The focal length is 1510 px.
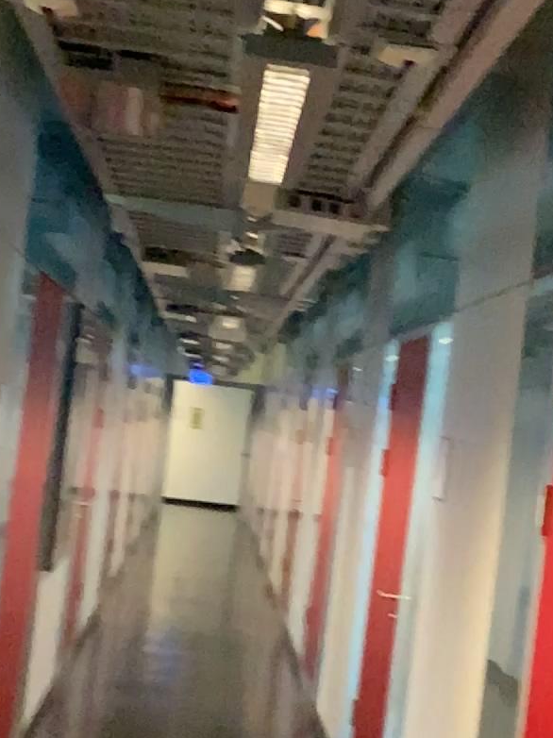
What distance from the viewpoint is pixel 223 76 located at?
296cm

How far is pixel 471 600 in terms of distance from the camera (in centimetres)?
411

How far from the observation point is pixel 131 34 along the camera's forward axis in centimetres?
267

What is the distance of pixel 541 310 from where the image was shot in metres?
3.96

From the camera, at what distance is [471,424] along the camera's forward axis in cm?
438
